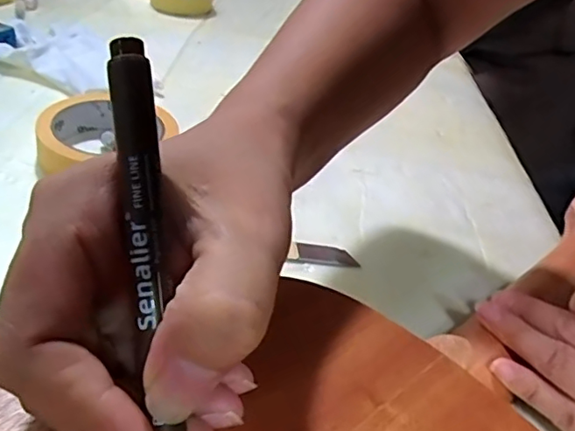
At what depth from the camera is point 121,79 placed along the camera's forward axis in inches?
5.28

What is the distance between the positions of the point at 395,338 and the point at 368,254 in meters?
0.15

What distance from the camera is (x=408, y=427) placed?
0.18 metres

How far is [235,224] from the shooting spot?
0.14m

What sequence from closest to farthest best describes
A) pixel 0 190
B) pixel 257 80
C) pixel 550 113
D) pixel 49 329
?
pixel 49 329
pixel 257 80
pixel 0 190
pixel 550 113

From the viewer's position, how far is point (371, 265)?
0.36m

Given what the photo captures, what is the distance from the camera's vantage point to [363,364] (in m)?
0.20

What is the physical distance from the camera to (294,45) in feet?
0.82

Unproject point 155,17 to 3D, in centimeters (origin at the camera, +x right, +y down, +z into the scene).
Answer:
(-16.6, -24.8, 69.0)

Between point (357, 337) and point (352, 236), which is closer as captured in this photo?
point (357, 337)

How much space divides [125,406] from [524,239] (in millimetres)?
356

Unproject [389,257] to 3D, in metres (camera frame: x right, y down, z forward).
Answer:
(0.063, 0.027, 0.371)

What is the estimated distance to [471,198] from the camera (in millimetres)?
454

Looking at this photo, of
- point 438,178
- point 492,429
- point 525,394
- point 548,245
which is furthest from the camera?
point 438,178

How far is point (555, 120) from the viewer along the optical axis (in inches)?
44.09

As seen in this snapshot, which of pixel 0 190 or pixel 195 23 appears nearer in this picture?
pixel 0 190

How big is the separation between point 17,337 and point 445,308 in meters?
0.27

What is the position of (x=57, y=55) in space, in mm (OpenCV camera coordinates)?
(-214, -149, 502)

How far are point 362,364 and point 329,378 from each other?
0.02 metres

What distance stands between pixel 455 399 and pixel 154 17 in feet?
2.04

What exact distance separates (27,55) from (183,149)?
412 mm

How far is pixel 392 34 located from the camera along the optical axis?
0.903ft

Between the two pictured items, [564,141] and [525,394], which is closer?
[525,394]
